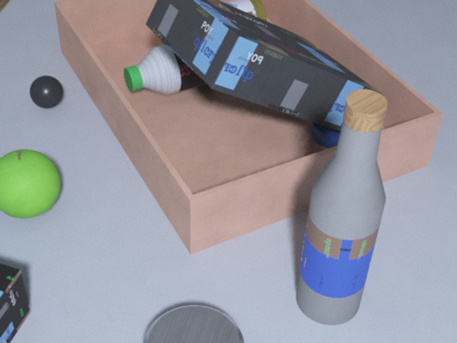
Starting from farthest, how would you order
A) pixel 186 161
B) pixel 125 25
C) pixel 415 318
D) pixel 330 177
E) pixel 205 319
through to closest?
pixel 125 25 > pixel 186 161 > pixel 415 318 > pixel 205 319 > pixel 330 177

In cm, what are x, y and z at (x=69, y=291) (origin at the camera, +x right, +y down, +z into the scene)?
(-14.9, 11.3, 67.9)

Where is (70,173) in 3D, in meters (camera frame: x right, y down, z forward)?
(-0.174, 0.002, 0.799)

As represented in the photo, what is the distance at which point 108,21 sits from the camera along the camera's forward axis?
974mm

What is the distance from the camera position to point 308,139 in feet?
2.789

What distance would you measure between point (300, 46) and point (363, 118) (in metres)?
0.311

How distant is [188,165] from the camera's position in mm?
810

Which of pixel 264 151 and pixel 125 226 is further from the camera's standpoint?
pixel 264 151

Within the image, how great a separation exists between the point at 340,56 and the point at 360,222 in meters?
0.389

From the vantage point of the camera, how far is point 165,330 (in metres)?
0.609

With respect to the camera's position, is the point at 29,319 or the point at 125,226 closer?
the point at 29,319

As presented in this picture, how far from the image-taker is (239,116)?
0.878 metres

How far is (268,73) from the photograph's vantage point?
705 mm

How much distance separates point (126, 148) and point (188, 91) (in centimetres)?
13.9

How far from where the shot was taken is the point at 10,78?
92.6 cm

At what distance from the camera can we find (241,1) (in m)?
0.960

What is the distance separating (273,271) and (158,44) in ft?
1.369
